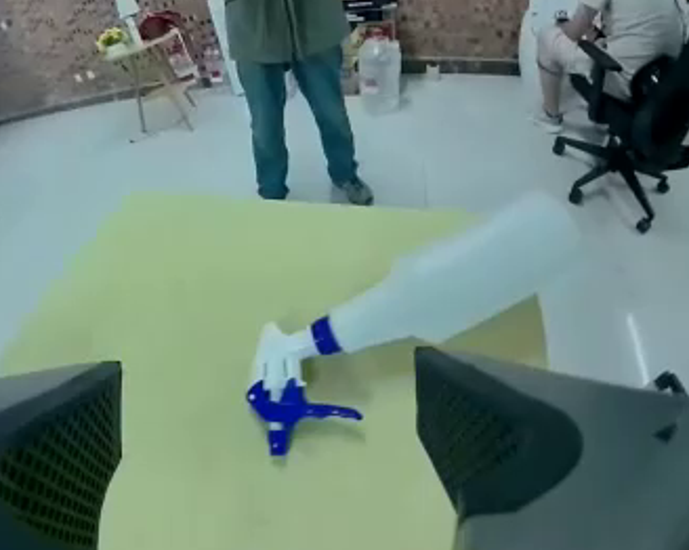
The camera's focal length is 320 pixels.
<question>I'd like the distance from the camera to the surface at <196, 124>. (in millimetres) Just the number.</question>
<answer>1999</answer>
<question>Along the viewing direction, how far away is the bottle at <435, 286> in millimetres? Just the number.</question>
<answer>237</answer>
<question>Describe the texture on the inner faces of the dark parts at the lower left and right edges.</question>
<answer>A grid of small raised bumps</answer>
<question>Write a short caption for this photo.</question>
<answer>Spray bottle lying between gripper jaws</answer>
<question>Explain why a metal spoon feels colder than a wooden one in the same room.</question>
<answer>Metal conducts heat away from your hand faster than wood does.</answer>
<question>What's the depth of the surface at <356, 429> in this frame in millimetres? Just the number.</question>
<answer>253</answer>
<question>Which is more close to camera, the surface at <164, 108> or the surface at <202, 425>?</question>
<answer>surface at <202, 425></answer>
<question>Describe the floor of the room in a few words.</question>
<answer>Pale, shiny and smooth</answer>
